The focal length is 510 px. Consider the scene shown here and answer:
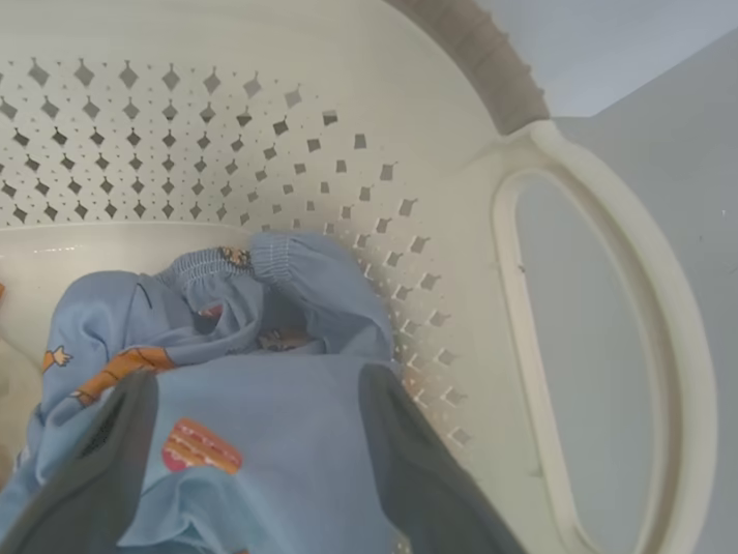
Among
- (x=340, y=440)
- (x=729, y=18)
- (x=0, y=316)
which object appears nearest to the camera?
(x=340, y=440)

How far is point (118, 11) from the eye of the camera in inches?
4.75

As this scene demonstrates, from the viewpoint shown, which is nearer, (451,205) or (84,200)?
(451,205)

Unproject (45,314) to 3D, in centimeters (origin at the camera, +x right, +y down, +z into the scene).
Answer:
(-12.9, 1.5, 18.7)

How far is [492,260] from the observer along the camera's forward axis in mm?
145

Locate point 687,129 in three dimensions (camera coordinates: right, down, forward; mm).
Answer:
(199, -93, 362)

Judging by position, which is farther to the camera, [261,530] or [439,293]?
[439,293]

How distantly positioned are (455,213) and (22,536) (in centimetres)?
12.5

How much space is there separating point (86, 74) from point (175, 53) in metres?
0.027

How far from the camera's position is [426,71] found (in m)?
0.136

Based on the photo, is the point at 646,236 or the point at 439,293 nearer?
the point at 646,236

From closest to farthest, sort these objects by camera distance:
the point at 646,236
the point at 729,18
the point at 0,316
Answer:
the point at 646,236
the point at 0,316
the point at 729,18

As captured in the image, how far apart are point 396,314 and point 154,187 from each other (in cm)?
10.3

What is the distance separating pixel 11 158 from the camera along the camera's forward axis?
0.510ft

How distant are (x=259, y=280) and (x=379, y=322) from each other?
0.045 metres

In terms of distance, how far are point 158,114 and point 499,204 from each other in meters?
0.106

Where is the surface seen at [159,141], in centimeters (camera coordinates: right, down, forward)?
(-7.1, -4.7, 16.9)

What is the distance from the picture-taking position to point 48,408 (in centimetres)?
13.5

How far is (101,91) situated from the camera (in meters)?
0.142

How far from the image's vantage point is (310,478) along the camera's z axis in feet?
0.418

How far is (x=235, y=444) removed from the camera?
4.65 inches

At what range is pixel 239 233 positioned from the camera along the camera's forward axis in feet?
0.670

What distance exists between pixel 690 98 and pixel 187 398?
0.382 metres
